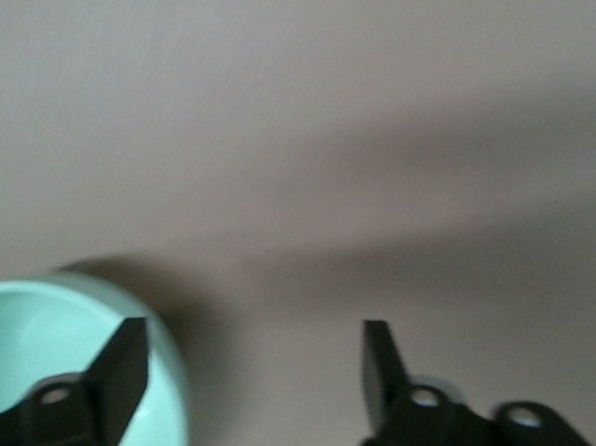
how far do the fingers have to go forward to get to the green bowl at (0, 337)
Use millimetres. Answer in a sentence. The axial distance from the jaws to the green bowl is 101 mm.
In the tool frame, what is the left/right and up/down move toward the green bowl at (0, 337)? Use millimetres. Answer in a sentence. The sideways and vertical offset from the gripper's axis to the green bowl at (0, 337) is 140 mm left and 47 mm down.
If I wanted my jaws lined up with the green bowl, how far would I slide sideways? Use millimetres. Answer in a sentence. The left/right displacement of the green bowl relative to the tool tip is 140 mm left.
